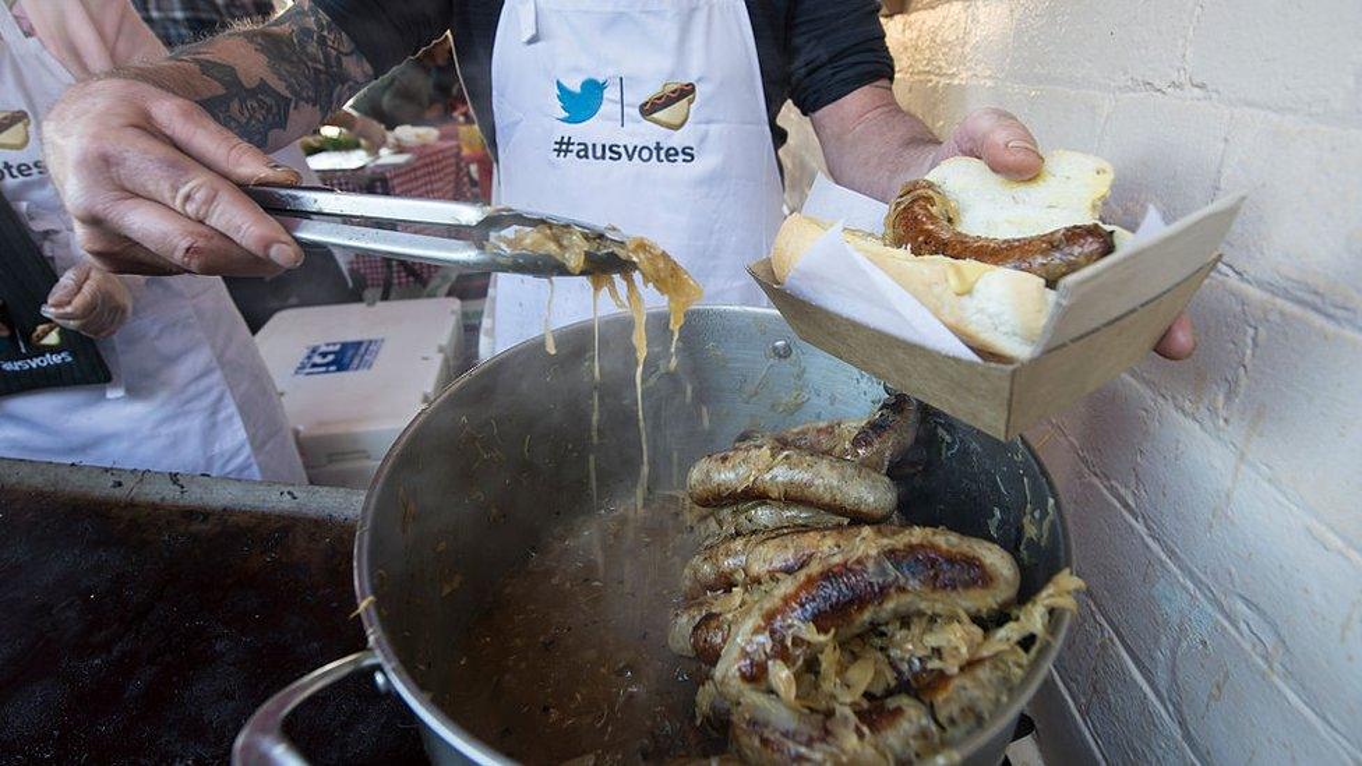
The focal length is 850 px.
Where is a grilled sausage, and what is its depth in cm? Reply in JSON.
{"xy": [868, 593], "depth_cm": 38.0}
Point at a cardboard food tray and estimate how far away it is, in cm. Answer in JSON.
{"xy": [1071, 343], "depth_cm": 31.9}
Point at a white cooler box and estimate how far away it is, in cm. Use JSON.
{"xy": [357, 377], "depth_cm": 104.9}
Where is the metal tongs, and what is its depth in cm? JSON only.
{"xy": [424, 247], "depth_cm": 40.9}
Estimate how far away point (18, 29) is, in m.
0.693
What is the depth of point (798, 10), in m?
0.716
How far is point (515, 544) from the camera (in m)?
0.592
